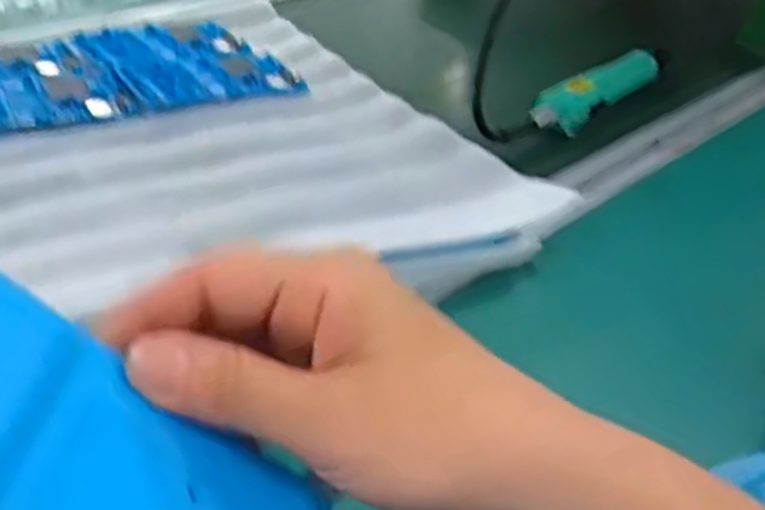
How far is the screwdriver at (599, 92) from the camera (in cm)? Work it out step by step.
Opposite edges: (538, 128), (649, 51)
True size across the line of sight ≈ 12.0 cm
Size in pixels = √((649 - 538)² + (128 - 51)²) = 135 px
Focal length ≈ 890 px
Distance from the camera = focal length × true size / size in pixels = 890 × 12.0 / 135 = 79.1 cm
